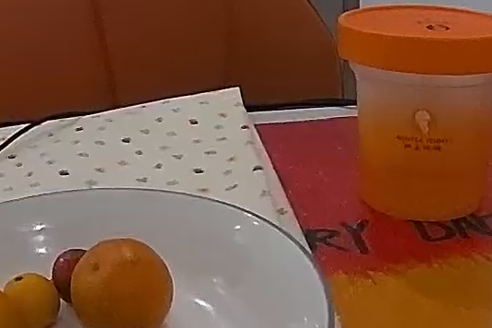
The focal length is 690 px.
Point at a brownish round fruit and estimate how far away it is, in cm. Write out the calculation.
Location: (122, 281)
Edges: (71, 288), (172, 283)
Span in the image = √((172 - 71)² + (288 - 283)²) = 101 px
Real span ≈ 4.1 cm
Depth = focal length · real span / span in the image = 690 · 4.1 / 101 = 28.0 cm
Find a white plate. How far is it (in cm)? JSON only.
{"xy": [250, 289], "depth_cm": 27.7}
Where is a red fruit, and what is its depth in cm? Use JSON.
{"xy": [66, 260], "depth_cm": 30.1}
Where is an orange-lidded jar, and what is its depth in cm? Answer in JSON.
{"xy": [429, 64], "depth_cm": 32.1}
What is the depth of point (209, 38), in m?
0.730
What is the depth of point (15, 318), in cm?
26.4
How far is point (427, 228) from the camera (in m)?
0.362
